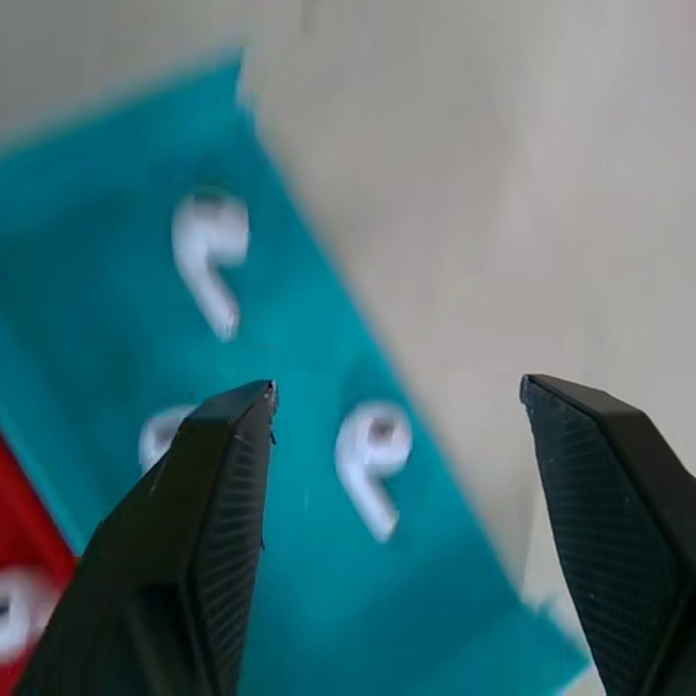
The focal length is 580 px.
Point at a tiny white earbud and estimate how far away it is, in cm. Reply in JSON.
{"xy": [374, 435], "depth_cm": 16.1}
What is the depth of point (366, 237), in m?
0.178
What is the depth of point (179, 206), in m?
0.164
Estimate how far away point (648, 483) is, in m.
0.067
